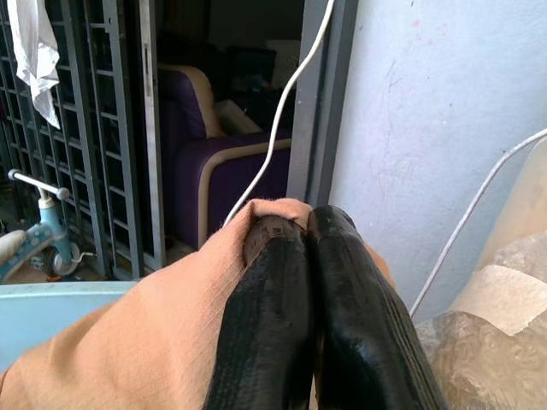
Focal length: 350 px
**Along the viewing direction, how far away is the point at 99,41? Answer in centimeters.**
Around 112.6 centimetres.

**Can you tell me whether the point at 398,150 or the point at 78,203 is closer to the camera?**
The point at 398,150.

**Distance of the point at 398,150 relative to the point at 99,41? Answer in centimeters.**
Around 102.2 centimetres.

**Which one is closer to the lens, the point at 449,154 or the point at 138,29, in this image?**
The point at 449,154.

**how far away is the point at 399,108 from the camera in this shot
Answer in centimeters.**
Around 64.3 centimetres.

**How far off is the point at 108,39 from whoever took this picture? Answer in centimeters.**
Around 112.2 centimetres.

